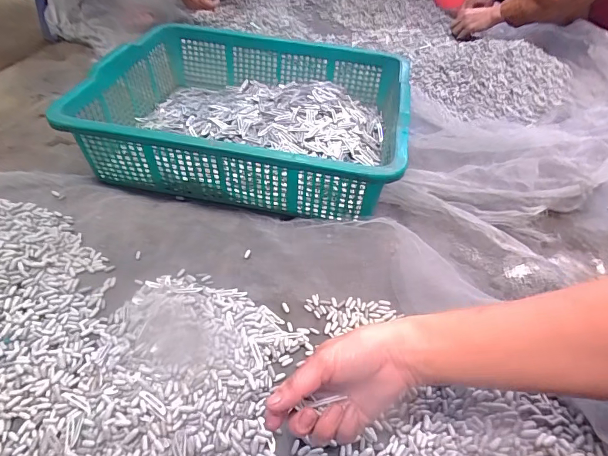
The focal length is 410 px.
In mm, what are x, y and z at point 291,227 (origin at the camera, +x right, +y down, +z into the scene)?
(-18, 0, 564)

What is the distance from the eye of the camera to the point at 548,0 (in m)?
0.935

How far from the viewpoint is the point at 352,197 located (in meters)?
0.538

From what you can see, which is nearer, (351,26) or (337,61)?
(337,61)

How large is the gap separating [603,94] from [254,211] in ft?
2.859

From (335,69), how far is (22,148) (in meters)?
0.565

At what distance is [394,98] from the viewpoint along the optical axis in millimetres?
698

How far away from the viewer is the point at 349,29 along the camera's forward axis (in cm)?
114.1

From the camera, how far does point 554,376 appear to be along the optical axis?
277 mm

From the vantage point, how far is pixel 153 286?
0.482 meters

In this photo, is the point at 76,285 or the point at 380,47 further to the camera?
the point at 380,47

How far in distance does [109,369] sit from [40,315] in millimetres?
115

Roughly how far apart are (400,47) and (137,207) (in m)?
0.808

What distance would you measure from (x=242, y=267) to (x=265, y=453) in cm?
22.3

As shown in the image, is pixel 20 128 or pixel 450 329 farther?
pixel 20 128

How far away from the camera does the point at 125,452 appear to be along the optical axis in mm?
358

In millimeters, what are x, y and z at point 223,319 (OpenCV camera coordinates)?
(-87, 99, 438)

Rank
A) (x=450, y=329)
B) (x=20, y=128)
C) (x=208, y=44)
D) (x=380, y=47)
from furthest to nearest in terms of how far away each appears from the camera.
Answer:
(x=380, y=47)
(x=208, y=44)
(x=20, y=128)
(x=450, y=329)

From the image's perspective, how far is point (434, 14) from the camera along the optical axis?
1219 mm

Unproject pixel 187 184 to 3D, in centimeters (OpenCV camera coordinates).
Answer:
(-16.7, -6.3, 58.1)

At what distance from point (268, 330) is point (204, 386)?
0.089 metres

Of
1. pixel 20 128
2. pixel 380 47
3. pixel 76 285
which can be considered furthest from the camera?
pixel 380 47
